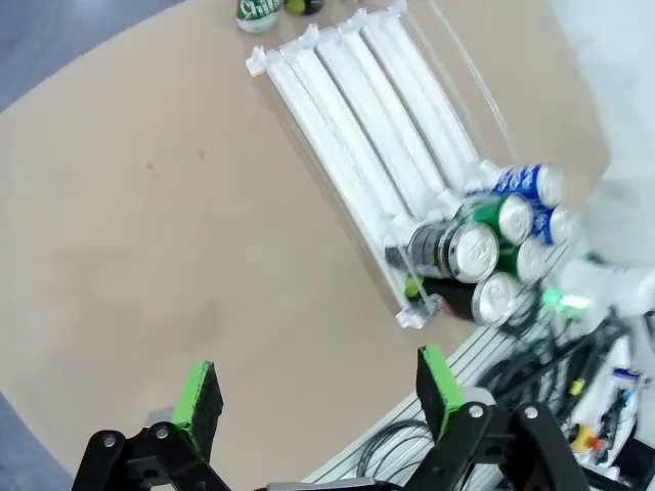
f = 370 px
[request] Where along the depth axis is the surface at (140, 307), counting from the camera? (in cm)
[reply] 35.9
[request] Along the viewing direction, how far away is the surface at (158, 242)? (in cm)
[reply] 36.6
[request] Quick one: the surface at (467, 267) nearer the lens than the surface at (496, 81)? Write 1 for yes and 0 for no.
[reply] 1
[request] camera to the surface at (37, 80) longer than camera to the surface at (153, 248)? Write 1 for yes and 0 for no.
[reply] 1
[request] Tell me the distance between the camera and the surface at (419, 230). (in cm)
[reply] 38.6
[request] The surface at (153, 248) is how far from the surface at (158, 242)? (in cm)
[reply] 0.8
